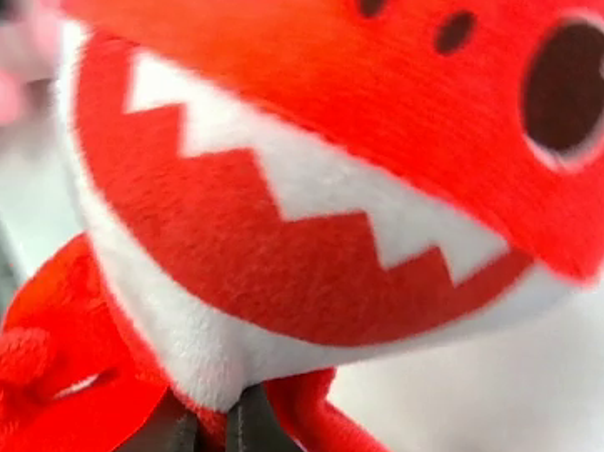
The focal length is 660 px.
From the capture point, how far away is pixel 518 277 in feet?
0.366

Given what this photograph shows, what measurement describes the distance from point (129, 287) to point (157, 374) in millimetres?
21

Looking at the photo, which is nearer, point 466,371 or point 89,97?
point 89,97

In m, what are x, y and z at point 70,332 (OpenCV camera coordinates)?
(-0.049, 0.022, 0.134)

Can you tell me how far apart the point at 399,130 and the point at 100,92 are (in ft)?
0.149

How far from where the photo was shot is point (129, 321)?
11.4 cm

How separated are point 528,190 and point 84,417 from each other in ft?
0.304

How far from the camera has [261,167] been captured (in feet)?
0.327

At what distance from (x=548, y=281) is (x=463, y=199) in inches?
0.93

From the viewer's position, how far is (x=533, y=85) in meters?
0.104

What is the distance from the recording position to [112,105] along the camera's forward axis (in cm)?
10.1

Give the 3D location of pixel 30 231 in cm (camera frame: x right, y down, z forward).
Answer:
(-18.6, 0.3, 44.0)

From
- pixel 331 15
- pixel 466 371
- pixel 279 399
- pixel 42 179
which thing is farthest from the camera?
pixel 42 179

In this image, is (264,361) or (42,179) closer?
(264,361)

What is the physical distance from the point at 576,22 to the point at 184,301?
0.238 ft

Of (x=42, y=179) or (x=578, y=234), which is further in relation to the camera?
(x=42, y=179)

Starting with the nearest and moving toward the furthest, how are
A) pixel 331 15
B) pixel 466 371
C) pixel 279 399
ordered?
1. pixel 331 15
2. pixel 279 399
3. pixel 466 371

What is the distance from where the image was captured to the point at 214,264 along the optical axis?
0.104 metres

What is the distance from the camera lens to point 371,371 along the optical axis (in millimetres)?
350

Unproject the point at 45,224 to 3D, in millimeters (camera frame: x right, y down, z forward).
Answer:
(-174, -2, 438)

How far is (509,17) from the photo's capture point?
0.329ft

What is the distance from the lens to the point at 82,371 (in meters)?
0.134

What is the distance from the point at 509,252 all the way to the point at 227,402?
53 millimetres
